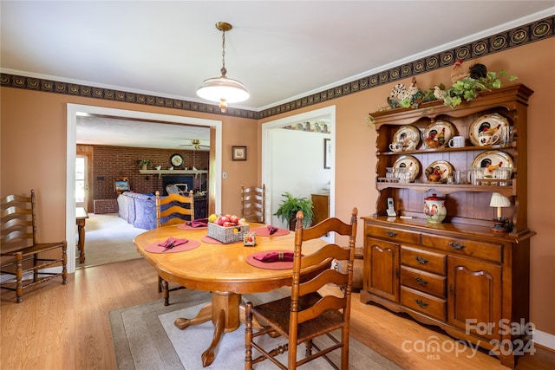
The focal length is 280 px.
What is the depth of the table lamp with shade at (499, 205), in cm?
198.6
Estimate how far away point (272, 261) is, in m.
1.586
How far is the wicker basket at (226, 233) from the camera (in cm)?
210.7
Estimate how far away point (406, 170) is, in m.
2.716
